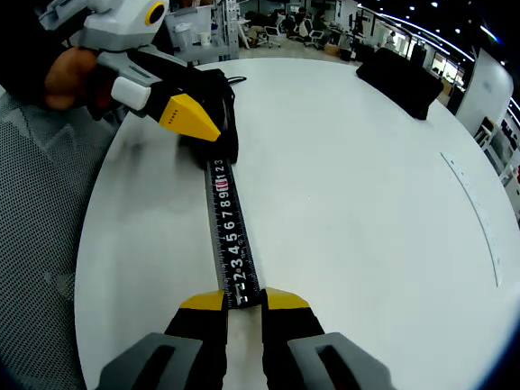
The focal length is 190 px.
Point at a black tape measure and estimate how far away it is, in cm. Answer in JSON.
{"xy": [232, 253], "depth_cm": 12.9}
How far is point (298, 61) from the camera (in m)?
0.416
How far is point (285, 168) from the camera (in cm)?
18.7
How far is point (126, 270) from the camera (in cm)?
13.5
